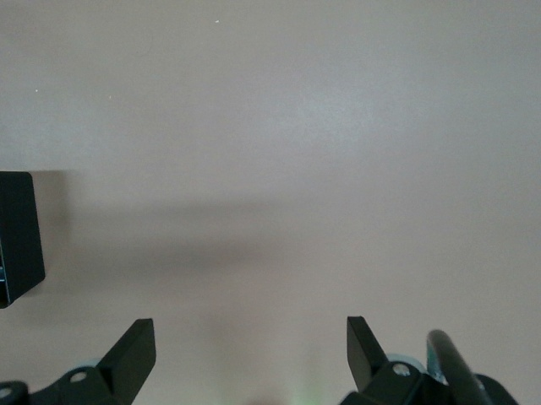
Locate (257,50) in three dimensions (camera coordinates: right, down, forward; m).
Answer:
(-0.028, -0.280, 0.592)

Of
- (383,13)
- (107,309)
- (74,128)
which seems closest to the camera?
(383,13)

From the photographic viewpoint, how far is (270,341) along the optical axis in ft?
2.235

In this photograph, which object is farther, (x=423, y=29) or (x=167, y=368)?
(x=167, y=368)

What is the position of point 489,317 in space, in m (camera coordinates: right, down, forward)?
(0.441, 0.232, 0.658)

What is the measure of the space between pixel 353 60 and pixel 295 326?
0.530 meters

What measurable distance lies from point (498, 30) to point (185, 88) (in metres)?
0.570

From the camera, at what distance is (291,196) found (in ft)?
2.073

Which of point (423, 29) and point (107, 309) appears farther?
point (107, 309)

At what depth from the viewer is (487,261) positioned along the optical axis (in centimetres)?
64.0

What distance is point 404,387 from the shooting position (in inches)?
3.78

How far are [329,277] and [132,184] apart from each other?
43.0 centimetres

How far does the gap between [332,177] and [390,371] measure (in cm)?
53.6

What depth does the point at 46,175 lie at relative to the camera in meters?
0.640

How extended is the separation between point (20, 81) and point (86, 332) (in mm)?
518

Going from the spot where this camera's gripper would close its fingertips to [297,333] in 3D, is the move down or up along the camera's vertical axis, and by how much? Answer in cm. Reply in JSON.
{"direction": "down", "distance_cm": 21.0}

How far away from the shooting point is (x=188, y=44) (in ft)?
1.948

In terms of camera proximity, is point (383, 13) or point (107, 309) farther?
point (107, 309)

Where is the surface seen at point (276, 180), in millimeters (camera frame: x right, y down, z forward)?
(8, -45, 628)

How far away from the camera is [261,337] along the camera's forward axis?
2.234ft

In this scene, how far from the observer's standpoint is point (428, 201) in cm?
62.5

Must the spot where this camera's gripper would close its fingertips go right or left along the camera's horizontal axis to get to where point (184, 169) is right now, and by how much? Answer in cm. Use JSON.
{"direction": "left", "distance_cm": 15.9}

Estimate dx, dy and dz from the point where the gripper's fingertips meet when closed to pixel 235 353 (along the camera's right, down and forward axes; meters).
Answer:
(-0.068, 0.258, 0.525)

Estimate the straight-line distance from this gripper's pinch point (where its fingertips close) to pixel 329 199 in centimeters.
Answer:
48.7

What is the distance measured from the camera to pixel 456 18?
1.881 feet

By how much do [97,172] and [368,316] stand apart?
24.17 inches

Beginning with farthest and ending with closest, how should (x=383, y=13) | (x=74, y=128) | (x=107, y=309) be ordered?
(x=107, y=309), (x=74, y=128), (x=383, y=13)
